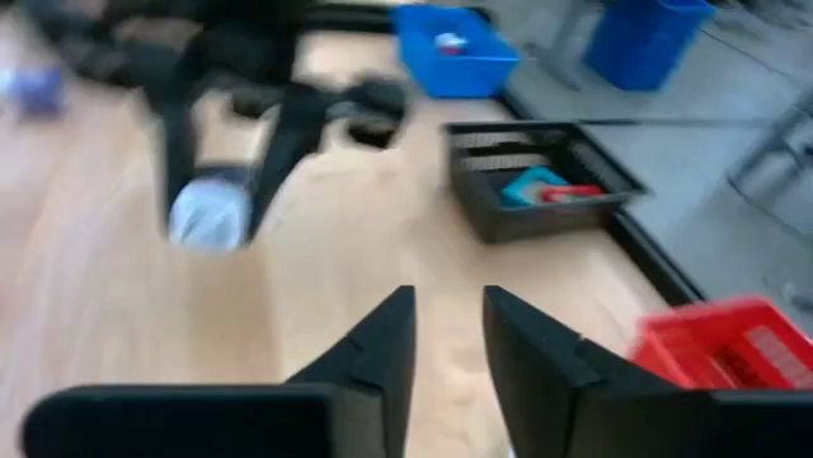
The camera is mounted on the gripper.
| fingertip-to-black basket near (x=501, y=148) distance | 30 centimeters. |
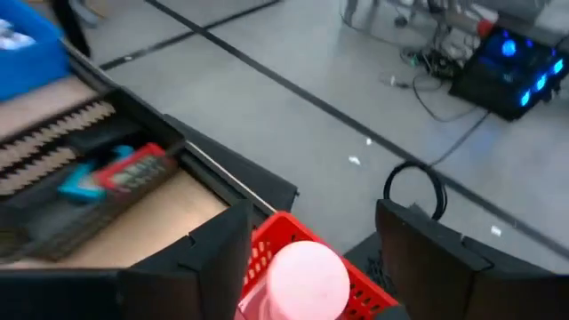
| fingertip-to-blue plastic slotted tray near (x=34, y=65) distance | 39 centimeters. |
